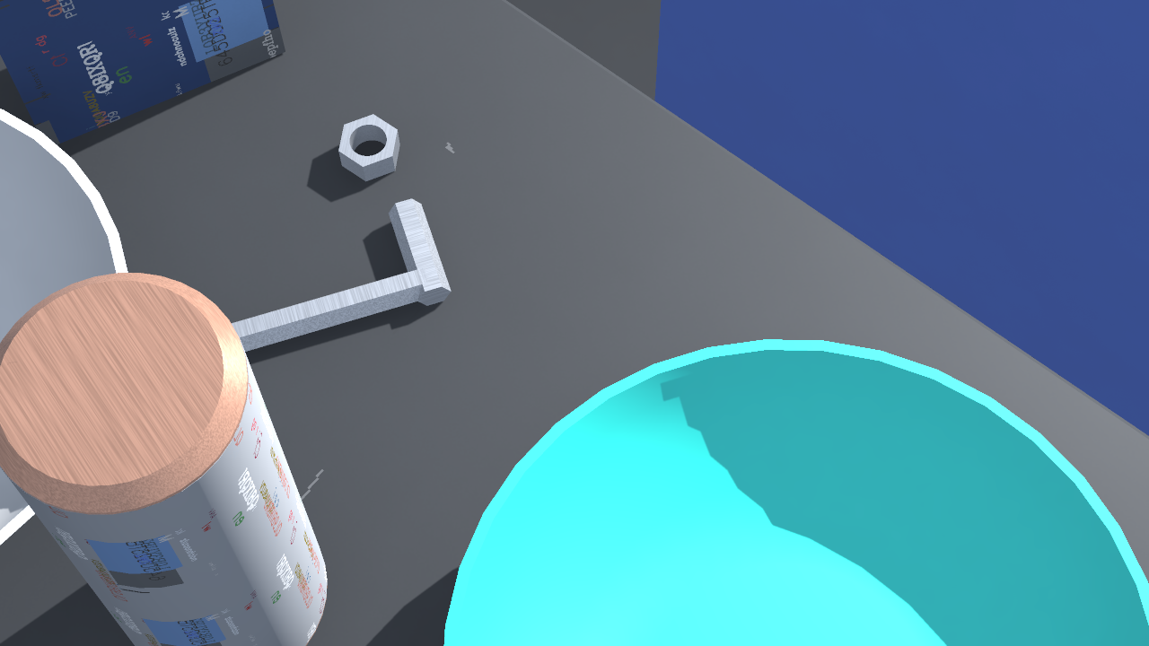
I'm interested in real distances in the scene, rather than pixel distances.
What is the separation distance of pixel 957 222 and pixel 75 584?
0.66 metres

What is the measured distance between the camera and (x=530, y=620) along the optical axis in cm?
45.5

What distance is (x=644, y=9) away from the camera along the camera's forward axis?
164.1 centimetres

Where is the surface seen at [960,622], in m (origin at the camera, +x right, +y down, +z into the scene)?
(0.100, 0.078, 0.467)

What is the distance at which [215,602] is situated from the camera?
405mm

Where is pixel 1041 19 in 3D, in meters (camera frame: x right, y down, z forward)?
(0.220, -0.143, 0.848)

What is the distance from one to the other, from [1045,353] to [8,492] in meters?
0.72

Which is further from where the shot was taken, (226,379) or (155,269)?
(155,269)

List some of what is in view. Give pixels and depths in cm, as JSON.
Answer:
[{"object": "nut", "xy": [364, 134], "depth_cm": 53.7}, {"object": "can", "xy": [159, 465], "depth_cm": 34.9}]

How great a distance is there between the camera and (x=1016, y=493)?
1.518 feet

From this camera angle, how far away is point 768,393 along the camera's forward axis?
0.47 m

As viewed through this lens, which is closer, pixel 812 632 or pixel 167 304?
pixel 167 304

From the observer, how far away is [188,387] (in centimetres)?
35.6

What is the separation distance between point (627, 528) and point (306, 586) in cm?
8.5

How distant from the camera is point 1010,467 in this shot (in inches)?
18.22

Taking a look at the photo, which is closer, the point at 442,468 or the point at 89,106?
the point at 442,468

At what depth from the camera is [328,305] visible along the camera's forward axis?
50.6 cm

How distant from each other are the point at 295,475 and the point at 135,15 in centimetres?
13.8
